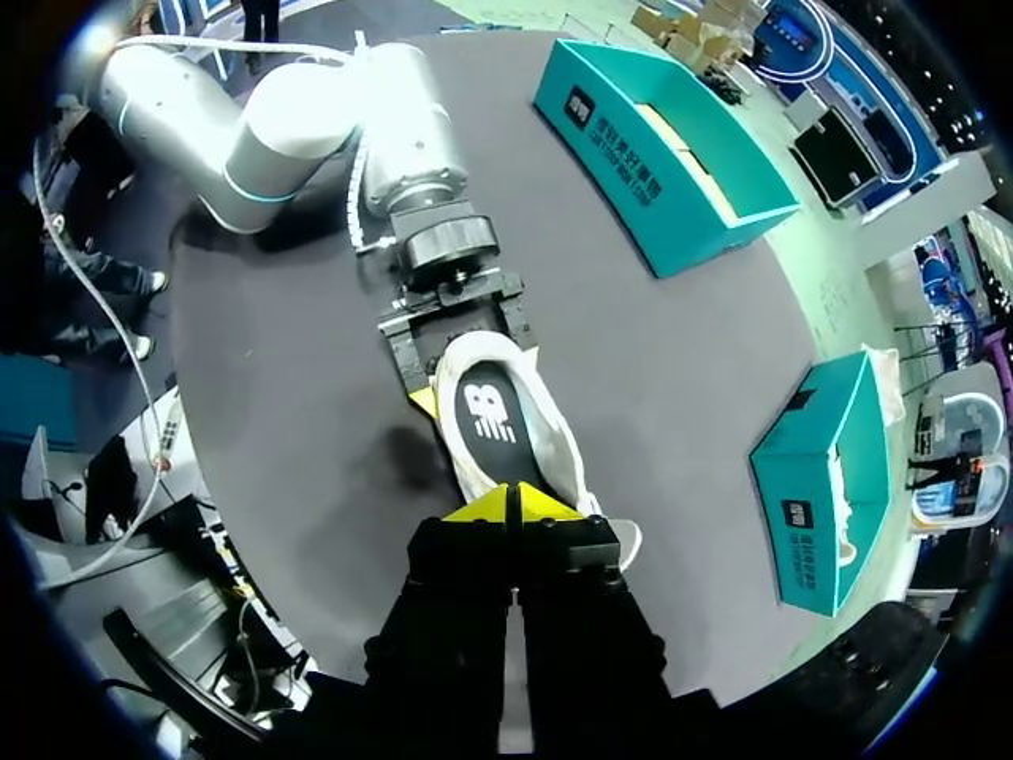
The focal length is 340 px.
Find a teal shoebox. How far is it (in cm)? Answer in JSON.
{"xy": [690, 182], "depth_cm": 29.1}
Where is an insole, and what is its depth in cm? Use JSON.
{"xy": [491, 418], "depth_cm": 28.8}
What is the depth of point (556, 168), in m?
0.418
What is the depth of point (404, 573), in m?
0.275
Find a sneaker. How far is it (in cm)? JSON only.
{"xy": [504, 388], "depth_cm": 29.4}
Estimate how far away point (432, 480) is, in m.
0.303
